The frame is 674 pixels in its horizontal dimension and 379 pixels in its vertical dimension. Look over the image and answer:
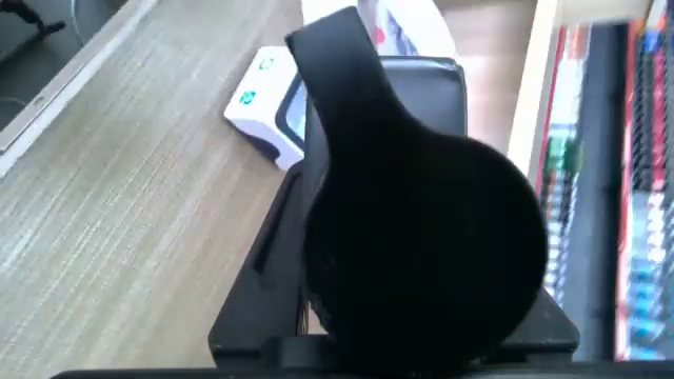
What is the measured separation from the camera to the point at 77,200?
235 millimetres

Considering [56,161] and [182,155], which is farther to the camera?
[182,155]

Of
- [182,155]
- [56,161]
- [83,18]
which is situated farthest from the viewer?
[83,18]

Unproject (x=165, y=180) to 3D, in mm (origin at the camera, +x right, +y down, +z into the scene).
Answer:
(-144, -7, 288)

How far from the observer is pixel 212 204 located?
1.088ft

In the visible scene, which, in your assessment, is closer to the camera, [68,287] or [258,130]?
[68,287]

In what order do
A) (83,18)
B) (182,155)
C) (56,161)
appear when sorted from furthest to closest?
(83,18)
(182,155)
(56,161)

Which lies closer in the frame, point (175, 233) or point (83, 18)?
point (175, 233)

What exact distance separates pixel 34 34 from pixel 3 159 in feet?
2.419

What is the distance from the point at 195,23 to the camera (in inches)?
11.48

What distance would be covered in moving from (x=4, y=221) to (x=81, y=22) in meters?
0.798

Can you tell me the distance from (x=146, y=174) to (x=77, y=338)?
0.419ft

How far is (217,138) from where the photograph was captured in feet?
1.075

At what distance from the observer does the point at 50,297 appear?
22.9cm

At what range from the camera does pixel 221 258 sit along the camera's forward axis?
35.0 cm

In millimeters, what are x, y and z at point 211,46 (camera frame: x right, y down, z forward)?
(-113, -127, 307)

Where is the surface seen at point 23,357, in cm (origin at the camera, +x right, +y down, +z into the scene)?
(-20.3, 10.9, 22.1)

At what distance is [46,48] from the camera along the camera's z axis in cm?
73.1

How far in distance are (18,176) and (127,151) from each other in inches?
2.61

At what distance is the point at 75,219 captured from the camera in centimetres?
23.5

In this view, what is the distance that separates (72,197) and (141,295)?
0.098 metres

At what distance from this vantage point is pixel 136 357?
0.285 m

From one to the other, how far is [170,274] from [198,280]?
3.3cm
